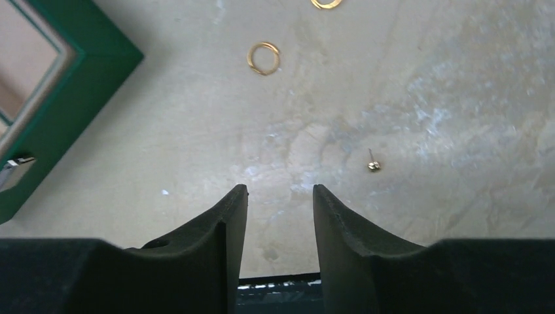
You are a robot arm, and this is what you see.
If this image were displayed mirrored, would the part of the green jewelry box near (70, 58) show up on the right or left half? right
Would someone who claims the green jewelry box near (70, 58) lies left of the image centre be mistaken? no
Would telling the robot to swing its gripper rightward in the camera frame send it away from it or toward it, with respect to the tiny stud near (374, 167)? toward it
